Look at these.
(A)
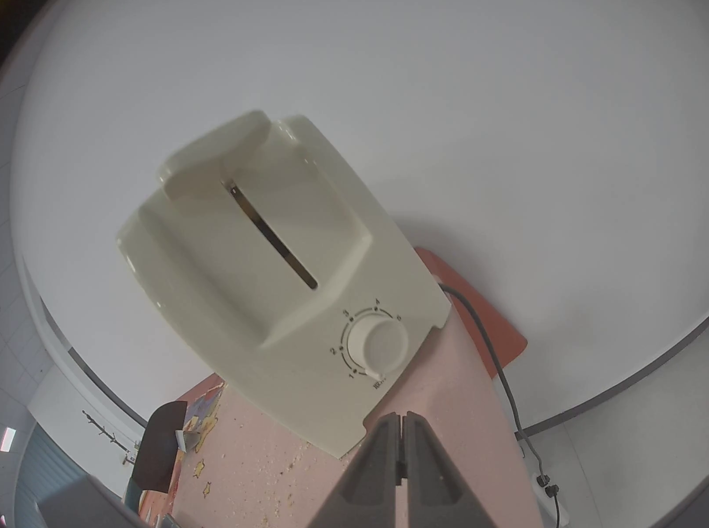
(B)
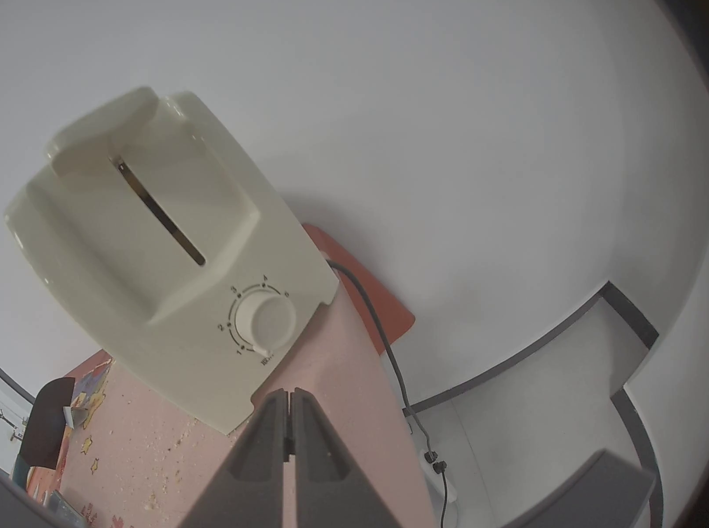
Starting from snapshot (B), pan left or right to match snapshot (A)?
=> Left.
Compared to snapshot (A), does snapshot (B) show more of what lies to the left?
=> No.
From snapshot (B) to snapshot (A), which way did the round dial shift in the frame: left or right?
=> Right.
